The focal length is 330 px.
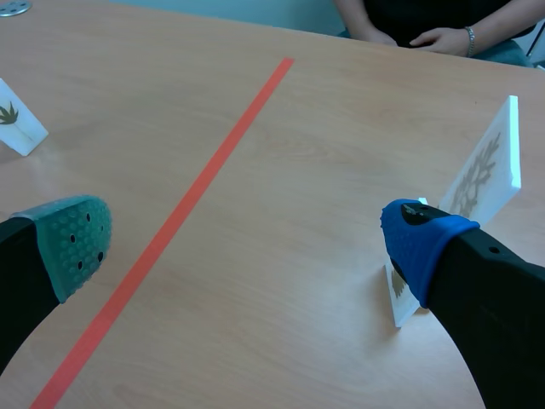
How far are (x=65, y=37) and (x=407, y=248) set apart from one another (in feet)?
2.576

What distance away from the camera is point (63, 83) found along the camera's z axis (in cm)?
55.4

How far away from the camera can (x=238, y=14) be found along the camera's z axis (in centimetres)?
106.0

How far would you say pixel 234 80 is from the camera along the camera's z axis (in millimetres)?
538

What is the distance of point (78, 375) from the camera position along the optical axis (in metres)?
0.295

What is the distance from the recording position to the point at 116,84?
0.546 meters

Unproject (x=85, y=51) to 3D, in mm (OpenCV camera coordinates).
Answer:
(-357, -281, 611)

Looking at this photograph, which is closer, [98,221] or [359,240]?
[98,221]

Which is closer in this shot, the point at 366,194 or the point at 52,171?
the point at 366,194

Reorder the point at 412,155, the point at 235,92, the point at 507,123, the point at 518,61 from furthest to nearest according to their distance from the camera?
the point at 518,61 > the point at 235,92 > the point at 412,155 > the point at 507,123

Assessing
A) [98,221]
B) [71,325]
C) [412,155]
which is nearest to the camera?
[98,221]

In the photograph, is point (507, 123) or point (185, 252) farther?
point (185, 252)

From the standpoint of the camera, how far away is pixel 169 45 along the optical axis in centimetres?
60.8

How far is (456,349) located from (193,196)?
0.318 m

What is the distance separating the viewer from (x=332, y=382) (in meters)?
0.287

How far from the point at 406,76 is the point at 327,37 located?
0.169 meters

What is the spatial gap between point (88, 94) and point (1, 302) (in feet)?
1.832

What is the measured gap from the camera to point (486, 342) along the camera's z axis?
0.237 feet

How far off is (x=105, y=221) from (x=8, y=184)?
44.3 centimetres

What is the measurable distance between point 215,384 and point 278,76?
17.62 inches

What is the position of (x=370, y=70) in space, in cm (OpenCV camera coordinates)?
(15.2, -21.7, 54.3)

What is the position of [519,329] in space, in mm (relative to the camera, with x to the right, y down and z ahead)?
(46, 24, 63)

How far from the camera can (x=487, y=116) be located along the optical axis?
1.548ft
